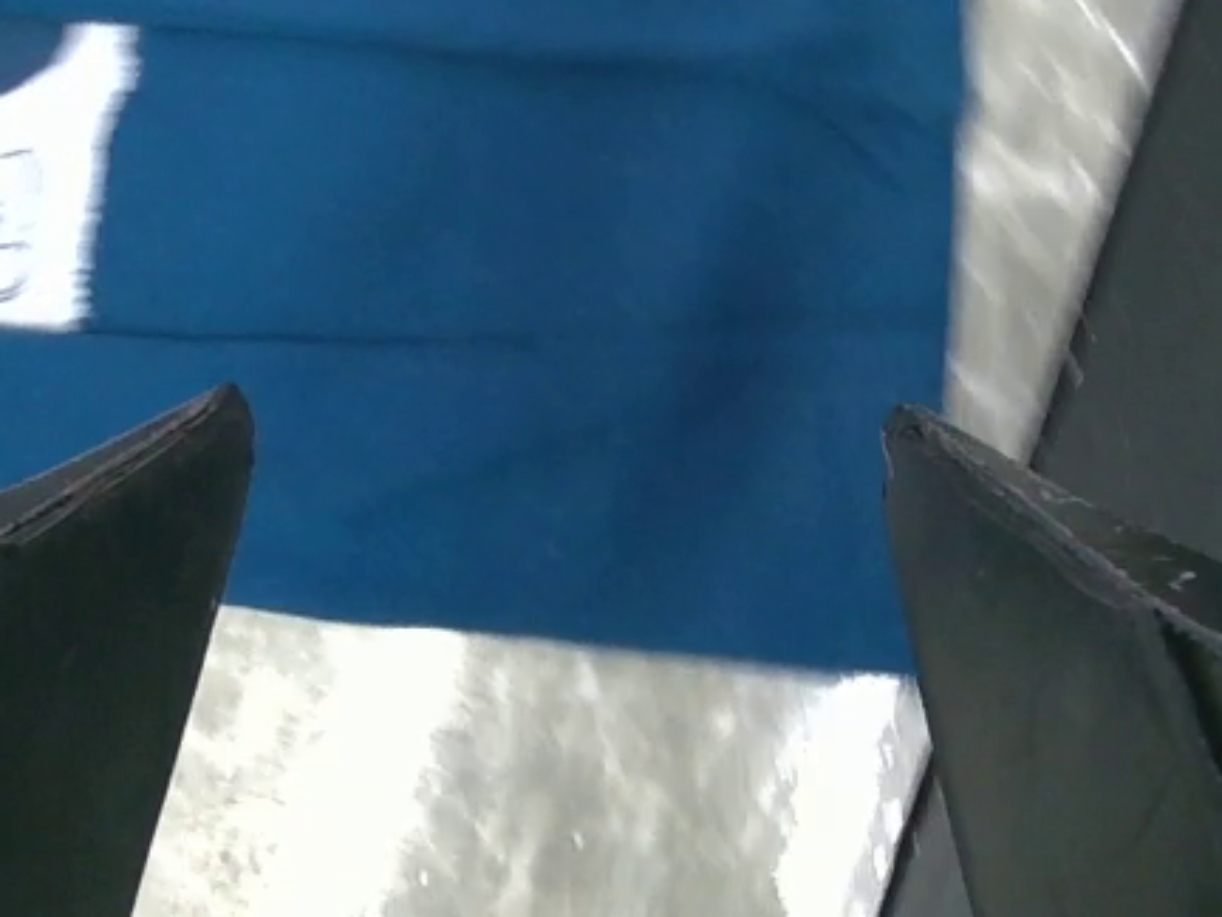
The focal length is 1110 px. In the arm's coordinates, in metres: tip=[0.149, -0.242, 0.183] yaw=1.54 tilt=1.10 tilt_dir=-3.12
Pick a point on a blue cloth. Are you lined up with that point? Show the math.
Blue cloth: pixel (507, 145)
Going straight down, the gripper lands at: (645, 487)
Offset right in the picture ~ -0.042 m
Offset up in the picture ~ 0.103 m
Picture right, in the arm's axes = (cos(yaw), sin(yaw)) = (cos(1.54), sin(1.54)) = (0.031, 1.000)
Picture up, in the arm's axes = (-sin(yaw), cos(yaw)) = (-1.000, 0.031)
Move = offset right * picture right + offset up * picture up = -0.042 * (0.031, 1.000) + 0.103 * (-1.000, 0.031) = (-0.104, -0.039) m
Target = tip + move = (0.149, -0.242) + (-0.104, -0.039) = (0.045, -0.281) m
Distance to move = sqrt((-0.104)**2 + (-0.039)**2) = 0.111 m
Lined up (within 0.02 m)? 0.111 >= 0.02, so no
